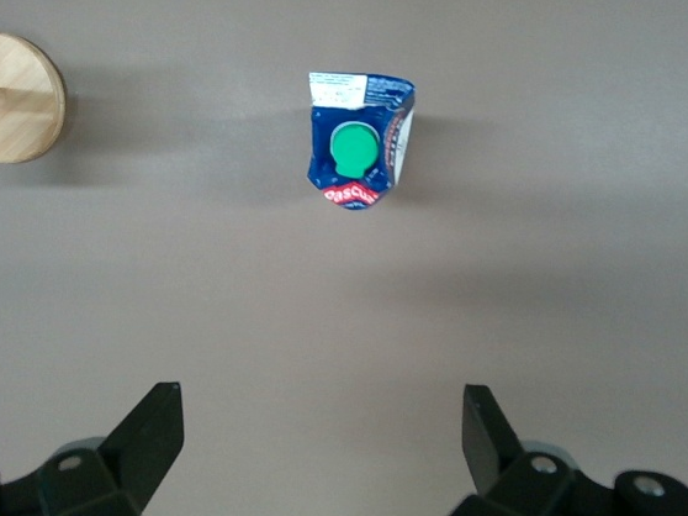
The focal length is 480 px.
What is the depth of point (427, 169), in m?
0.50
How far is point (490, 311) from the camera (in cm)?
52.0
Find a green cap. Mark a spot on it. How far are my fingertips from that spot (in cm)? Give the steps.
Where the fingertips would meet: pixel (322, 415), depth ≈ 16.4 cm
Green cap: pixel (355, 140), depth ≈ 31.4 cm
Ahead = object depth - fingertip depth = 31.4 - 16.4 = 15.0 cm
Right of the fingertips ≈ 1.2 cm
Down from the fingertips ≈ -12.4 cm
Straight-line distance = √(ahead² + right² + down²) = √(15.0² + 1.2² + (-12.4)²) = 19.5 cm
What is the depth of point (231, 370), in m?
0.54
